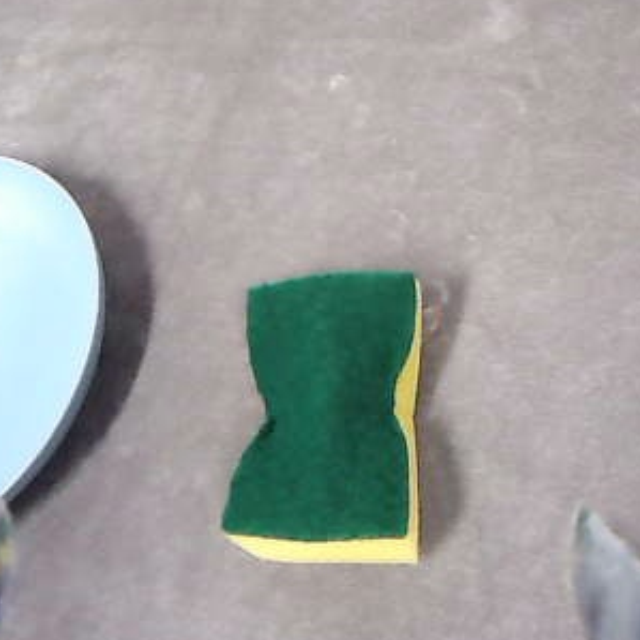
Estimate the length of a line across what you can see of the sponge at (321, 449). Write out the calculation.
Actual size ≈ 10.4 cm
Endpoints: (320, 562), (323, 275)
Size in pixels = √((323 − 320)² + (562 − 275)²) = 287 px
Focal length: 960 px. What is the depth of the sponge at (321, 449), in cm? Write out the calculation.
Distance from the camera = focal length × actual size / size in pixels = 960 × 10.4 / 287 = 34.8 cm
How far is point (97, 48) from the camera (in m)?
0.509
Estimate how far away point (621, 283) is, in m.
0.353
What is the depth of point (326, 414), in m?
0.333
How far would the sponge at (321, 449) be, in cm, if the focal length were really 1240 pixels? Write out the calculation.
Distance from the camera = focal length × actual size / size in pixels = 1240 × 10.4 / 287 = 44.9 cm
